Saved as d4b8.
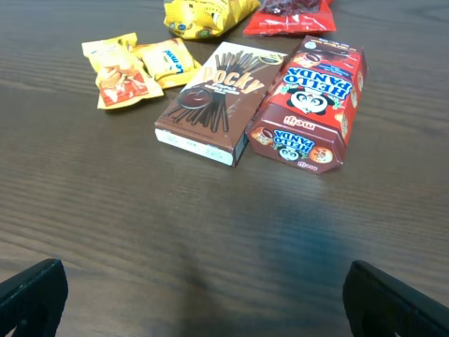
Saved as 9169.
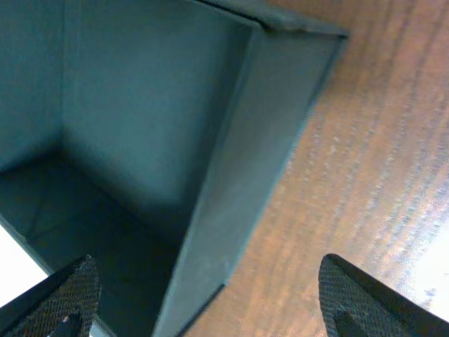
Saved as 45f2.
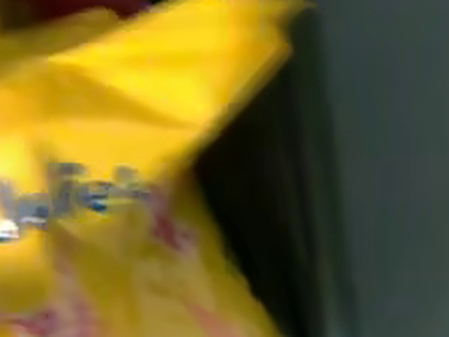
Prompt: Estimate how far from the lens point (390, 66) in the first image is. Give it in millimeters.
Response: 360

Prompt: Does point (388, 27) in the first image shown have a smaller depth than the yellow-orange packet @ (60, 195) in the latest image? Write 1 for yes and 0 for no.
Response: 0

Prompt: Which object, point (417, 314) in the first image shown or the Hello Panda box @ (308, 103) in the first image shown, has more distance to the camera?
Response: Hello Panda box @ (308, 103) in the first image shown

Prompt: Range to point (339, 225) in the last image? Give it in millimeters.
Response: 104

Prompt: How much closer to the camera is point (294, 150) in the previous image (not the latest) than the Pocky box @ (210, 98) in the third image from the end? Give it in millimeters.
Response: 118

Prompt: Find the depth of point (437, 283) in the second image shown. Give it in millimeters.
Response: 147

